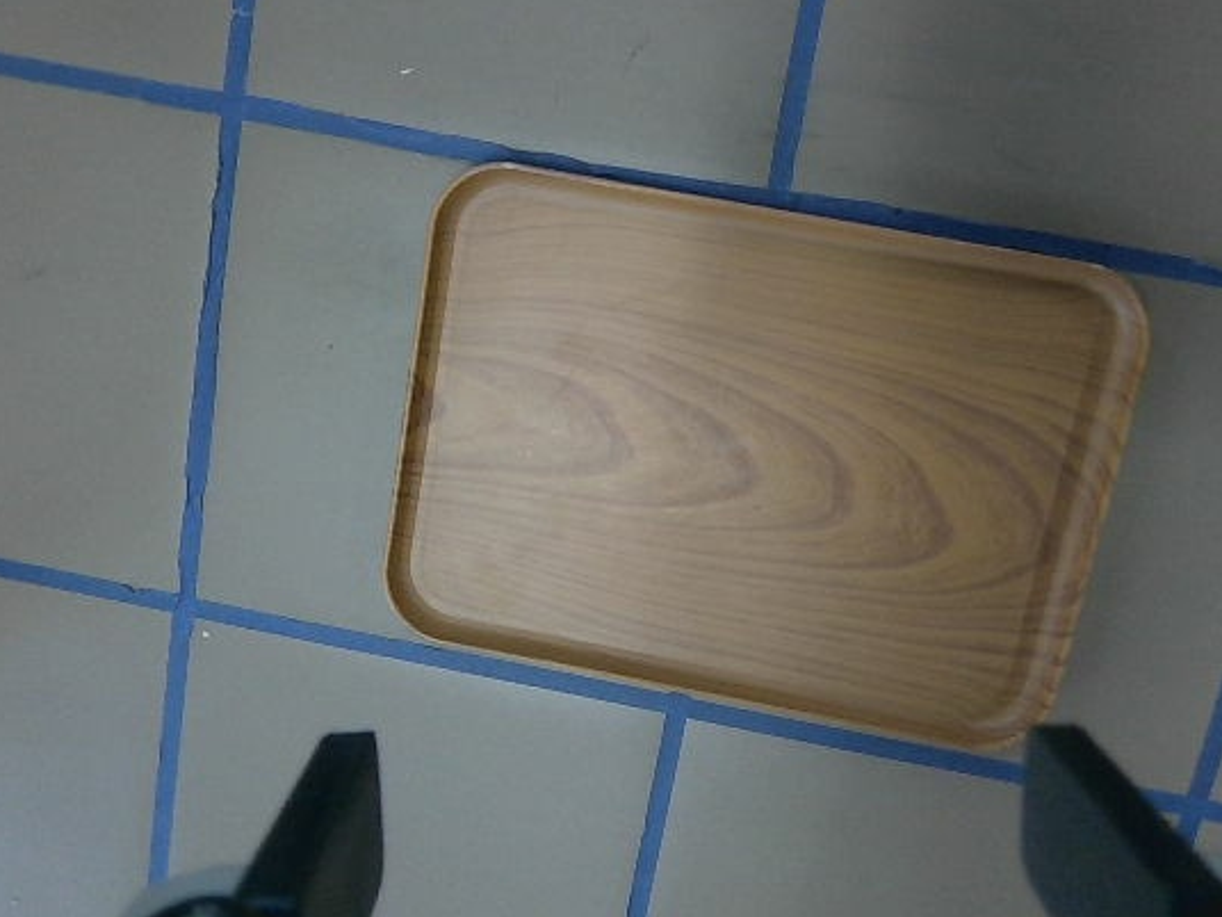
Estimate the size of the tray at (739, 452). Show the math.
Actual size ≈ 30.8 cm
Edges: (412, 396), (1099, 518)
Size in pixels = √((1099 - 412)² + (518 - 396)²) = 698 px
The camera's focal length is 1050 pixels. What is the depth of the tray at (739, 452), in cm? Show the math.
Depth = focal length · actual size / size in pixels = 1050 · 30.8 / 698 = 46.3 cm
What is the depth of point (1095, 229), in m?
0.443
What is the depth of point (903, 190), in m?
0.447
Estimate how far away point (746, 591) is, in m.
0.482
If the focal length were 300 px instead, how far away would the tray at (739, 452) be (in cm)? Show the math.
Depth = focal length · actual size / size in pixels = 300 · 30.8 / 698 = 13.2 cm
